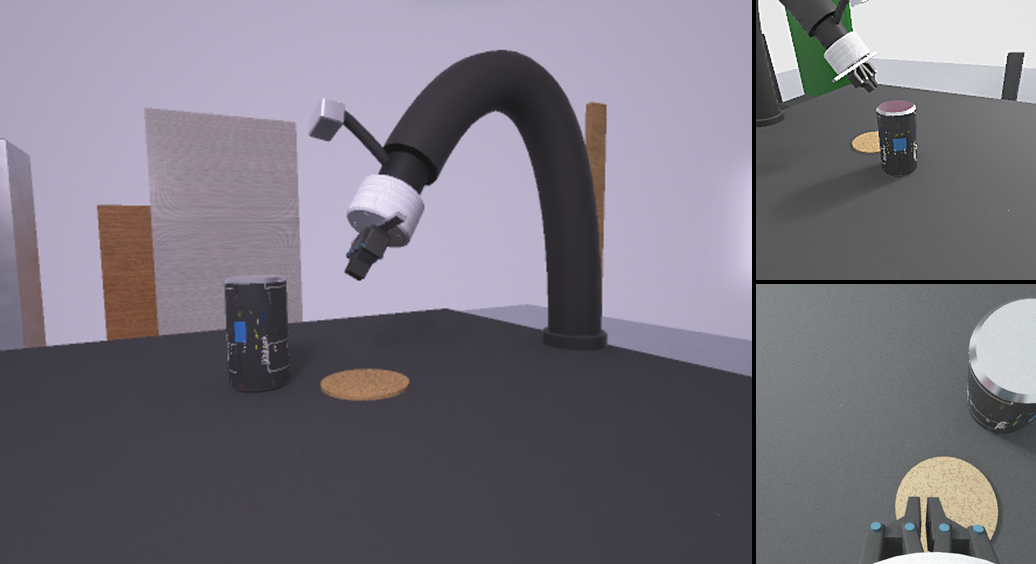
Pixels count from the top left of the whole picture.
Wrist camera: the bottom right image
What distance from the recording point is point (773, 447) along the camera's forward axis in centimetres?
32.1

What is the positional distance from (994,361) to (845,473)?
0.659ft

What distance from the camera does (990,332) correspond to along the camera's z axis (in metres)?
0.16

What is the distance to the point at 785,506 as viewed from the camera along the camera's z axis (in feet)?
0.99

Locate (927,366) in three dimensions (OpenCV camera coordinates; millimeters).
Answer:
(34, -63, 291)

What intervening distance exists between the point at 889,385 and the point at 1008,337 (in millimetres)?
163

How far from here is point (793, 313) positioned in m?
0.35

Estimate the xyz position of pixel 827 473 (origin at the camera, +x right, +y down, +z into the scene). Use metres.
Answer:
(-0.075, 0.054, 0.297)

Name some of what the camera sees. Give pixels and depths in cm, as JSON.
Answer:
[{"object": "coaster", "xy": [953, 492], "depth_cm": 25.7}, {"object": "can", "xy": [1024, 361], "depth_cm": 14.8}]

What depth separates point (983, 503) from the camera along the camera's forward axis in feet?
0.81

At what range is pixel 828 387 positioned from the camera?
1.041 feet

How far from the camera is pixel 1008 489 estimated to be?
0.816ft

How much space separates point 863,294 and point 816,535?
285 mm

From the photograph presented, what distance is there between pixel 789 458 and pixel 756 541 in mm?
98

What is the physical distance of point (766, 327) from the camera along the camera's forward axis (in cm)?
35.7
